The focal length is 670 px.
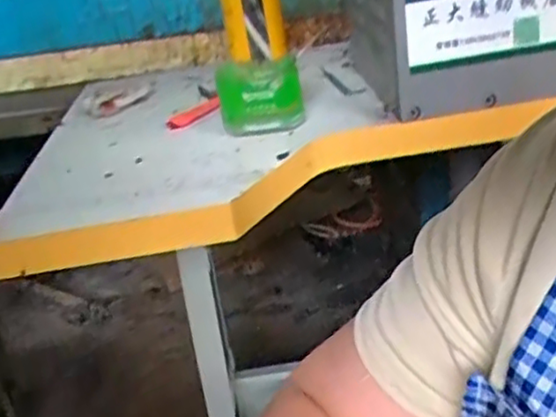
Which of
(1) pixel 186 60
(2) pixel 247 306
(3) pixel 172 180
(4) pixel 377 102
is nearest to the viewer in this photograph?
(3) pixel 172 180

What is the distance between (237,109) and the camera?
0.712m

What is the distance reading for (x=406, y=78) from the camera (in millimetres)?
674

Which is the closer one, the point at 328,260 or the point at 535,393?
the point at 535,393

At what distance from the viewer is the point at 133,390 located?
5.584 ft

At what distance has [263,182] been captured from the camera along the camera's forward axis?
63.1cm

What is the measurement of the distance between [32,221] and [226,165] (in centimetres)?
19.4

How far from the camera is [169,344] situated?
6.016 ft

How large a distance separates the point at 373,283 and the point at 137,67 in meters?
1.274

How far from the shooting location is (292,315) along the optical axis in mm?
2059

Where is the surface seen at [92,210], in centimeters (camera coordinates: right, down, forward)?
(-17.5, 0.2, 63.1)

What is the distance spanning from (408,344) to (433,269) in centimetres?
4.2

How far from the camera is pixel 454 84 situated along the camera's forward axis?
68.6 centimetres

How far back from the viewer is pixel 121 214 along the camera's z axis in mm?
598

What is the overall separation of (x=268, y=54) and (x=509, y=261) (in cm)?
74.0

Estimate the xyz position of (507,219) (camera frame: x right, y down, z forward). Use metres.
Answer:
(0.097, 0.005, 0.281)

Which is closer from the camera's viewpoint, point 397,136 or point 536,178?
point 536,178

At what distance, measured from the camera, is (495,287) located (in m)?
0.282

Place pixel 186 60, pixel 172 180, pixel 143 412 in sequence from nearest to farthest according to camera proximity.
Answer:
pixel 172 180, pixel 186 60, pixel 143 412

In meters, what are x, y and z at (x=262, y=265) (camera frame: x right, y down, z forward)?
(-0.050, 0.179, 2.081)

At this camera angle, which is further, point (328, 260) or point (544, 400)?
point (328, 260)

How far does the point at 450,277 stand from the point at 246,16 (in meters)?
0.675

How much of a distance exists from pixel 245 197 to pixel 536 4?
0.350 metres
